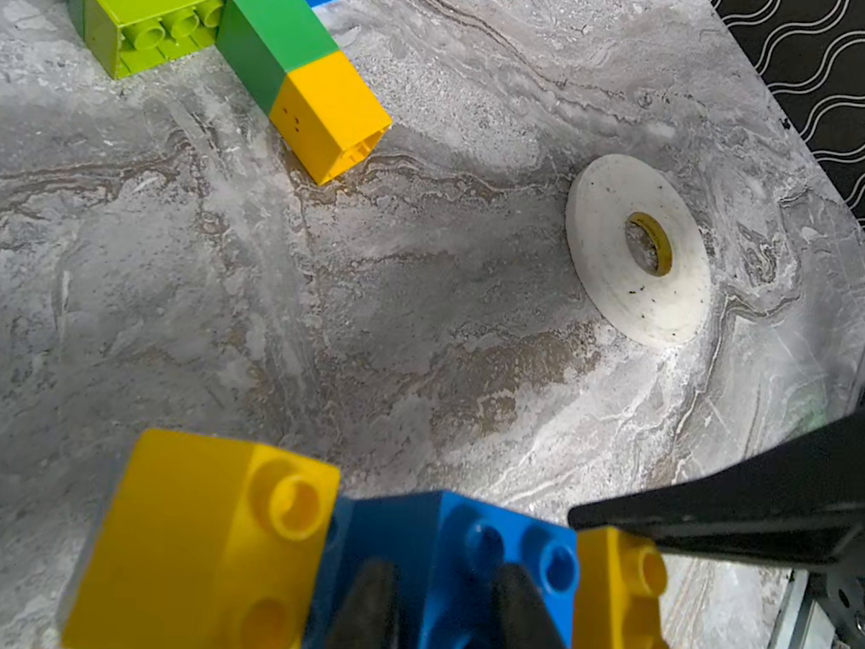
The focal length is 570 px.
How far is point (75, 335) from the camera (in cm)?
19.7
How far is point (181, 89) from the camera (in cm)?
24.7
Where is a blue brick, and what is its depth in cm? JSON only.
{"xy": [449, 538], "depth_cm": 9.6}
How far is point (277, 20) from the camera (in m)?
0.246
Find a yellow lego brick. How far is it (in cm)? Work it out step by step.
Location: (199, 577)
Edge pixels: (98, 531), (313, 583)
Size in the image = √((313 - 98)² + (583 - 531)²) = 221 px
True size ≈ 3.6 cm
Depth = focal length · true size / size in the image = 570 · 3.6 / 221 = 9.3 cm
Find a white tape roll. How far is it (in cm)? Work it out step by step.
Location: (659, 304)
Edge pixels: (593, 162), (683, 342)
Size in the image = √((683 - 593)² + (342 - 162)²) = 201 px
True size ≈ 11.8 cm
Depth = focal length · true size / size in the image = 570 · 11.8 / 201 = 33.5 cm
